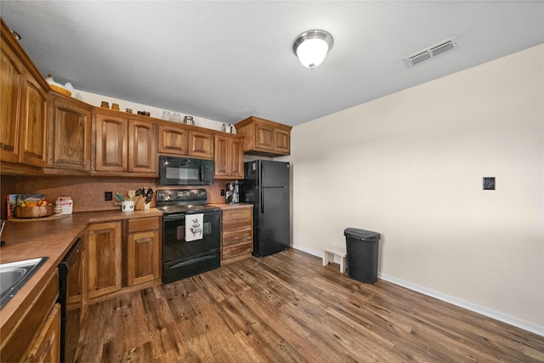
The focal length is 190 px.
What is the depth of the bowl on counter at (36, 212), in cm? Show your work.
Edge pixels: (14, 212), (53, 210)
Actual size ~ 37.7 cm
Size in pixels = sqrt((53 - 14)**2 + (212 - 210)**2) = 39 px
Depth = focal length * actual size / size in pixels = 190 * 37.7 / 39 = 183.7 cm
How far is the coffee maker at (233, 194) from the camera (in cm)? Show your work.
Edge pixels: (231, 182), (231, 204)
Actual size ~ 40.4 cm
Size in pixels = 204 - 182 = 22 px
Depth = focal length * actual size / size in pixels = 190 * 40.4 / 22 = 348.9 cm
